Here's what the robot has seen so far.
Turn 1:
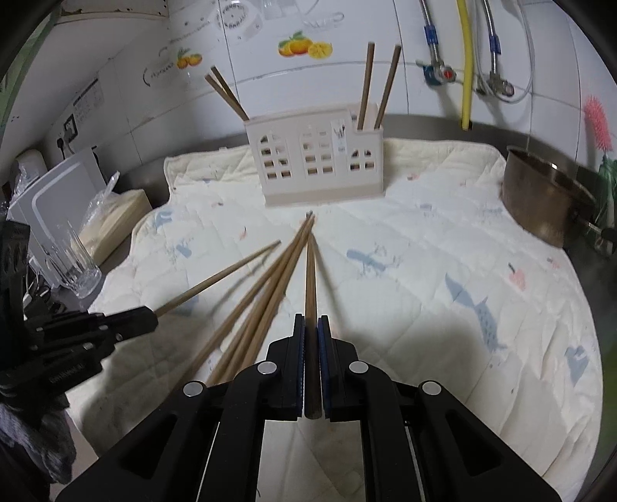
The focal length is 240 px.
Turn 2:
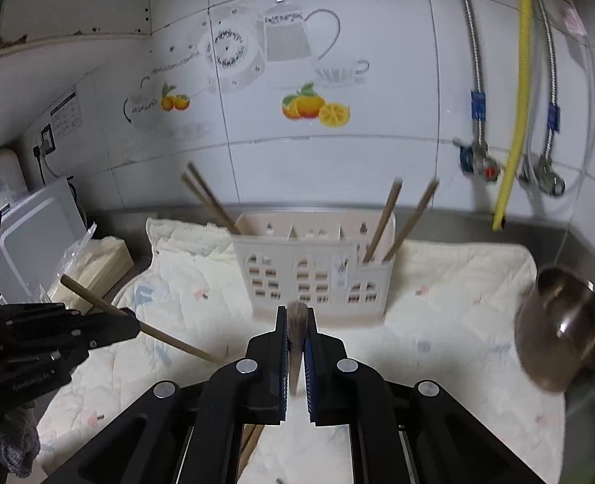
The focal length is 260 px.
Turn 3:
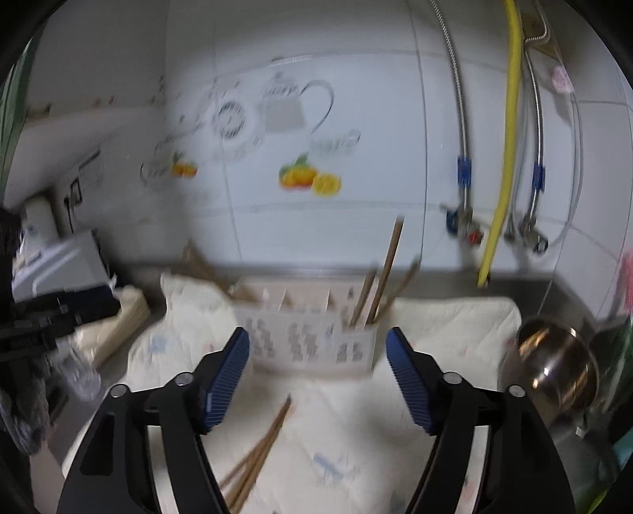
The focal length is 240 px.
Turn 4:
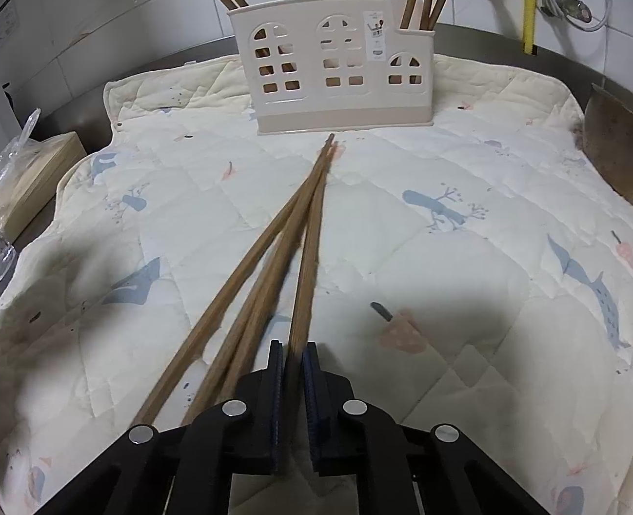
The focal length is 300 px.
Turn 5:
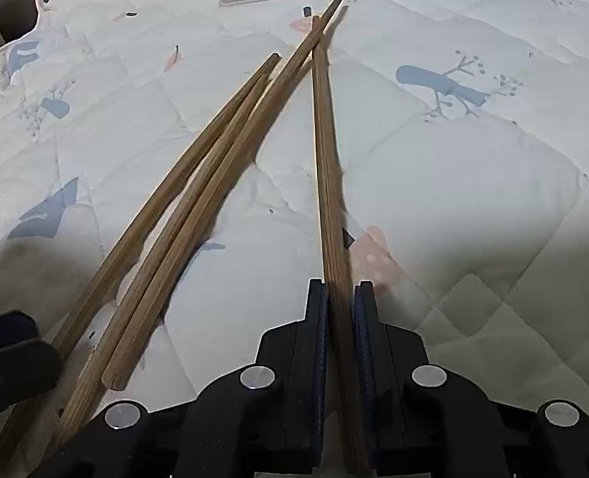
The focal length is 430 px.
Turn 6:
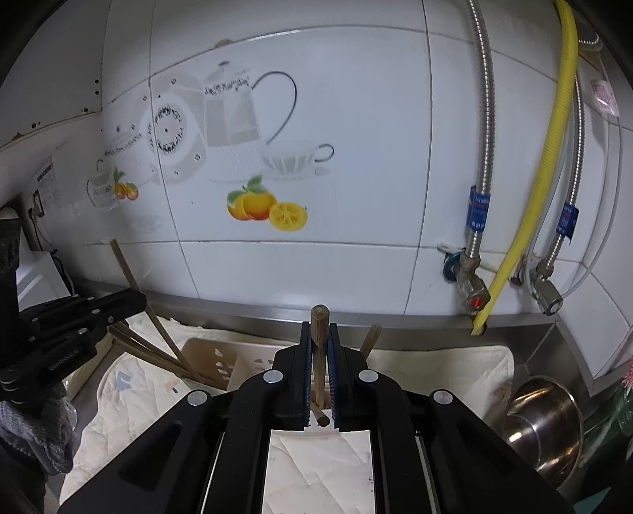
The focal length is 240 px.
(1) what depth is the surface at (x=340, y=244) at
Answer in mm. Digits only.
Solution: 289
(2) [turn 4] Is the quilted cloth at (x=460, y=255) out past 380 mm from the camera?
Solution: Nope.
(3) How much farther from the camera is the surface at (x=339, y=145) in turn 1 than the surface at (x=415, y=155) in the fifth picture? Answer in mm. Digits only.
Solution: 142
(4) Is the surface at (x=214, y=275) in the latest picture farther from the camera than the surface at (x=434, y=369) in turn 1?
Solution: Yep.
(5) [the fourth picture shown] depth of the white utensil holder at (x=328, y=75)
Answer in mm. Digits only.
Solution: 250
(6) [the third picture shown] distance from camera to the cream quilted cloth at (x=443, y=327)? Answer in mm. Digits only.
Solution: 384
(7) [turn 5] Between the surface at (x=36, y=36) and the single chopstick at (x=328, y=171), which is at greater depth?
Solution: surface at (x=36, y=36)
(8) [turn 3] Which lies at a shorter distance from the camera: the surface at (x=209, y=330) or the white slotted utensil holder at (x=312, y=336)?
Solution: white slotted utensil holder at (x=312, y=336)
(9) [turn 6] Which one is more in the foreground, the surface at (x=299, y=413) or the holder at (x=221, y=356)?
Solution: surface at (x=299, y=413)
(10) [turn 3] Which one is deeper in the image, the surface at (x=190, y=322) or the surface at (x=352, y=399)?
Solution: surface at (x=190, y=322)
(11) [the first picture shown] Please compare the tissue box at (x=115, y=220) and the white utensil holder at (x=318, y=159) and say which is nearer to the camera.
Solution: white utensil holder
